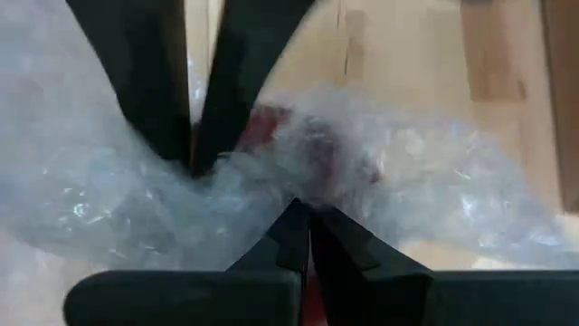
* **more distant of point (x=149, y=281) / point (x=388, y=25):** point (x=388, y=25)
* **closer one (point (x=255, y=297), point (x=371, y=260)):** point (x=255, y=297)
* **point (x=523, y=50) distance to camera:** 8.1 in
* **depth reading for point (x=101, y=52):** 1.9 in
* **point (x=403, y=63) depth:** 7.6 in
